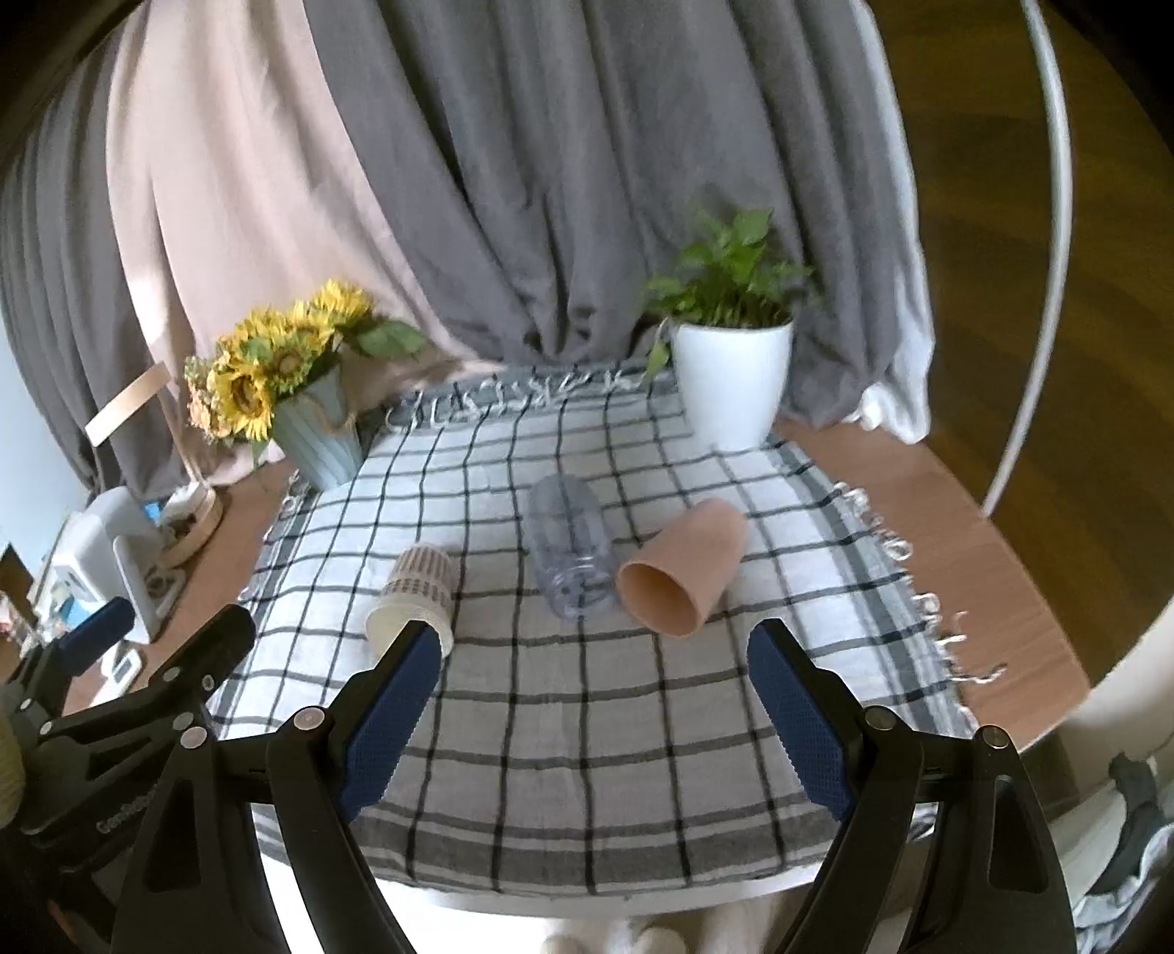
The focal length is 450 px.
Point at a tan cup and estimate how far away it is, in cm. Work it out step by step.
Location: (666, 601)
Opposite edges: (638, 619), (743, 514)
Apparent size = √((743 - 638)² + (619 - 514)²) = 148 px
True size ≈ 12.3 cm
Distance from the camera = focal length · true size / apparent size = 450 · 12.3 / 148 = 37.4 cm
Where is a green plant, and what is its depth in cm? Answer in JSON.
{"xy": [743, 282], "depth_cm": 38.2}
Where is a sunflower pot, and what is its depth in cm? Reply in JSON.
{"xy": [315, 435], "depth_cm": 51.7}
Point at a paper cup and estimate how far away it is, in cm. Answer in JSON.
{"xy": [422, 584], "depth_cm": 34.2}
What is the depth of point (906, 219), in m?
0.360
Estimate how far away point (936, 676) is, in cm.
26.0
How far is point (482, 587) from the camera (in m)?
0.405
